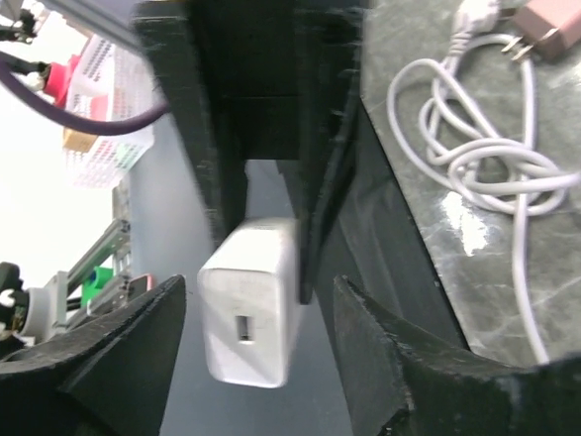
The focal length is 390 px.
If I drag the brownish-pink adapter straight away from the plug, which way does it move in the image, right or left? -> Right
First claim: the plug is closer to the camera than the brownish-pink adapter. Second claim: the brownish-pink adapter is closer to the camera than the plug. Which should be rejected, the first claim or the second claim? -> The second claim
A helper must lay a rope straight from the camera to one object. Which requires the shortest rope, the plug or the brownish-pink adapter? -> The plug
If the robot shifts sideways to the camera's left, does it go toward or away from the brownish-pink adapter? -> Away from
